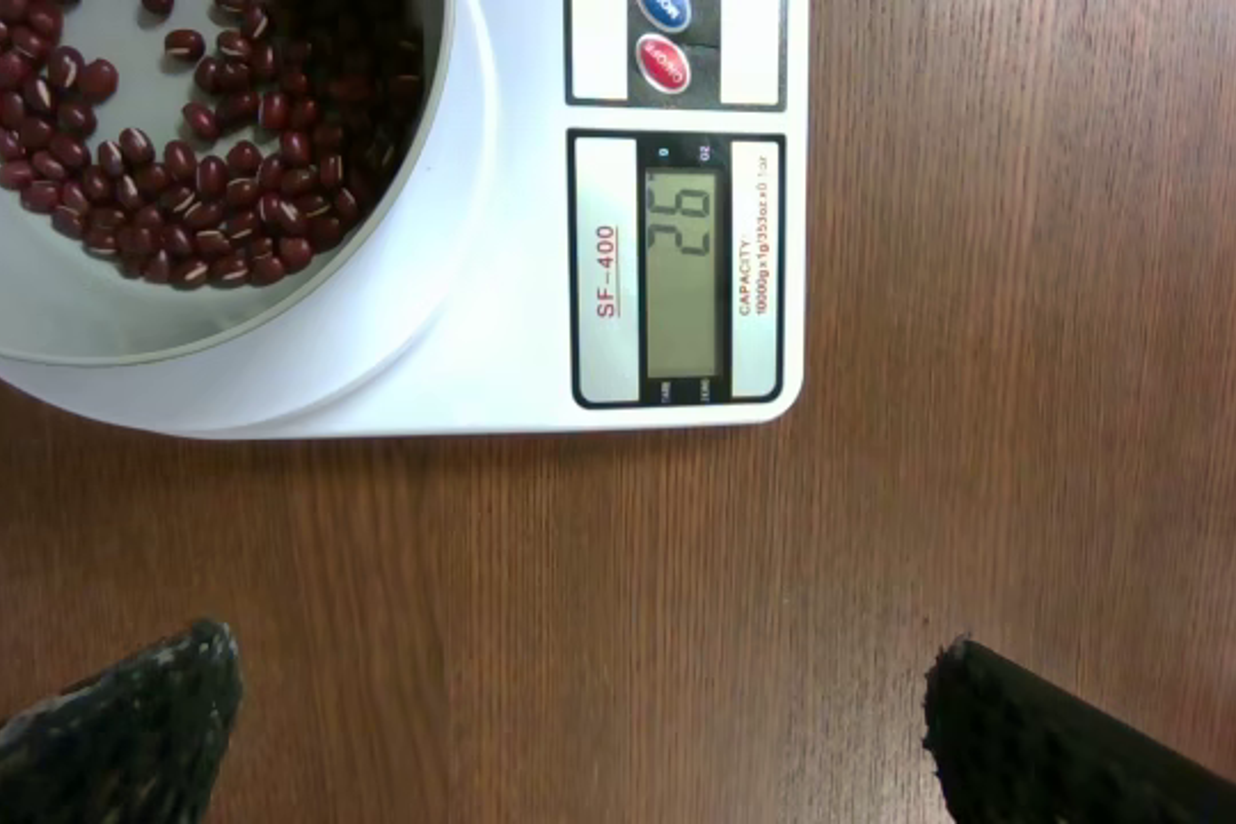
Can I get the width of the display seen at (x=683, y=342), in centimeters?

1.8cm

